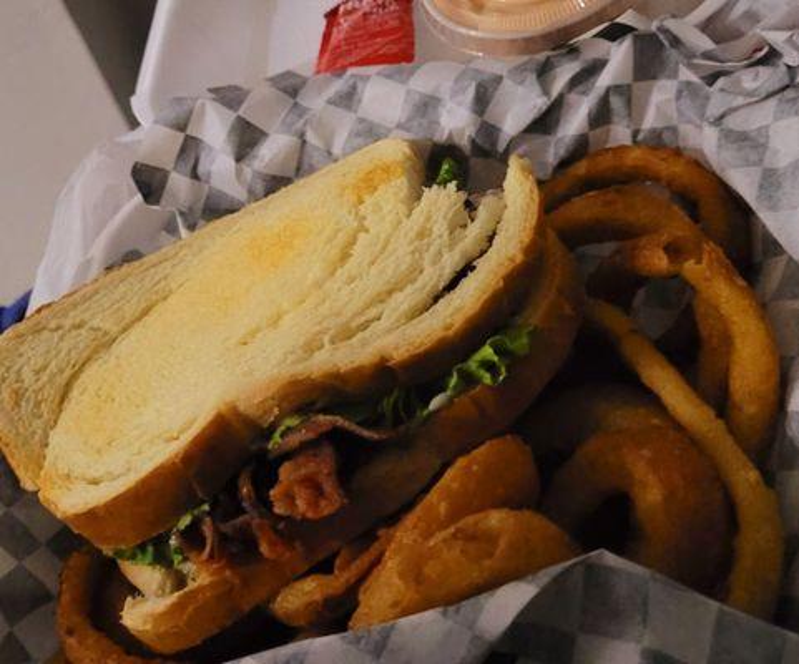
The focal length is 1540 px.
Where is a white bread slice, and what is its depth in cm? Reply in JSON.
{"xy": [381, 473], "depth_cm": 35.3}
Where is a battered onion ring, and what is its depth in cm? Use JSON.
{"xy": [726, 460], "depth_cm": 34.3}
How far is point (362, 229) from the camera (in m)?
0.40
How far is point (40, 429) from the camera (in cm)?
40.1
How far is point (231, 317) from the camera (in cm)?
39.6
